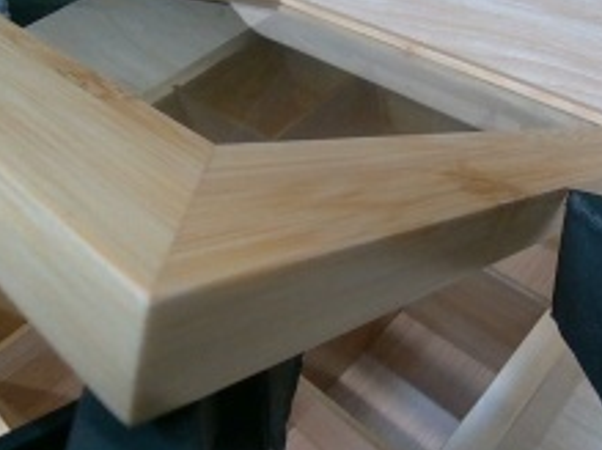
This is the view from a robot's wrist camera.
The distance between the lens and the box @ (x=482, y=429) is 16.5 cm.
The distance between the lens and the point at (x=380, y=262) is 7.6 cm.
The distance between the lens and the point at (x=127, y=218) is 6.5 cm.
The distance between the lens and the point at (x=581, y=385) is 23.8 cm.
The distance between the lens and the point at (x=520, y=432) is 18.2 cm.
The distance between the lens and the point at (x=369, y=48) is 29.8 cm.
